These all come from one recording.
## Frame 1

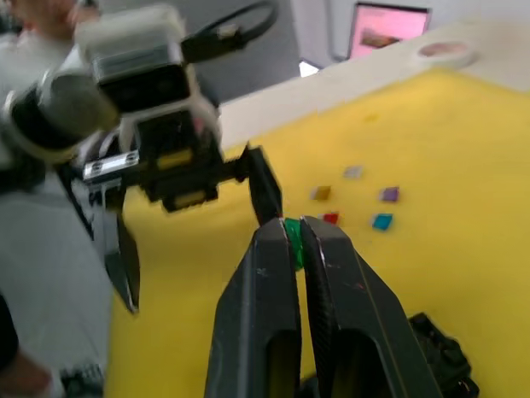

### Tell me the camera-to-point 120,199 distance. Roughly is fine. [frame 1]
19 centimeters.

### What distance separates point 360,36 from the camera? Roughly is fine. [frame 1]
120 centimeters.

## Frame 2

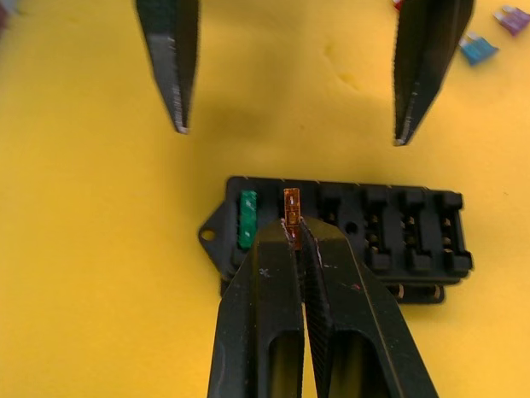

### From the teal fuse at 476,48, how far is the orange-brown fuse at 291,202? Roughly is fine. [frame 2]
16 centimeters.

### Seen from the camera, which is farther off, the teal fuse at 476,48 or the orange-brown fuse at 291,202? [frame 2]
The teal fuse.

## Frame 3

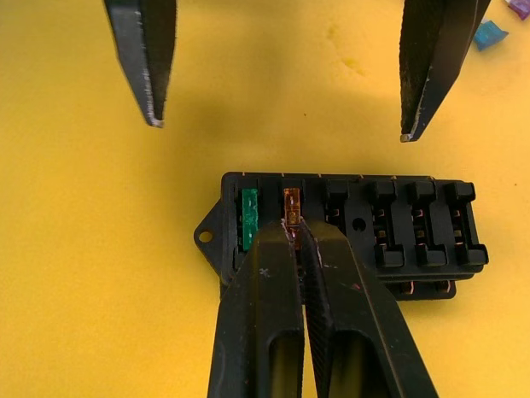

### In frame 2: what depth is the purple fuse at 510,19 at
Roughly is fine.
20 centimeters.

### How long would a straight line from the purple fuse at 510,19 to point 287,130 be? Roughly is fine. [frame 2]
16 centimeters.

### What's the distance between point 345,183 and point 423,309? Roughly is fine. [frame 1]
16 centimeters.

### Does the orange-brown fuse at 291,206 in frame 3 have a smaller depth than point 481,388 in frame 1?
Yes.

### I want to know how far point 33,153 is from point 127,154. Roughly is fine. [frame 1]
17 centimeters.

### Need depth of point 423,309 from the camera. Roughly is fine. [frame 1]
22 centimeters.

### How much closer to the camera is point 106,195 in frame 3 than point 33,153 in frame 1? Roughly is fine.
17 centimeters.

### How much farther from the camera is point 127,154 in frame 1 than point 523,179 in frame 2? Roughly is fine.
3 centimeters.

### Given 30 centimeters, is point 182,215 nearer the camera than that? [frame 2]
Yes.

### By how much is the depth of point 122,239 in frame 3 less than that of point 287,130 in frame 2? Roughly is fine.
3 centimeters.

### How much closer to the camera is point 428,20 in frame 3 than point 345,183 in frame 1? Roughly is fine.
26 centimeters.

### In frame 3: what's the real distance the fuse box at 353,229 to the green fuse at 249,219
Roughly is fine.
4 centimeters.

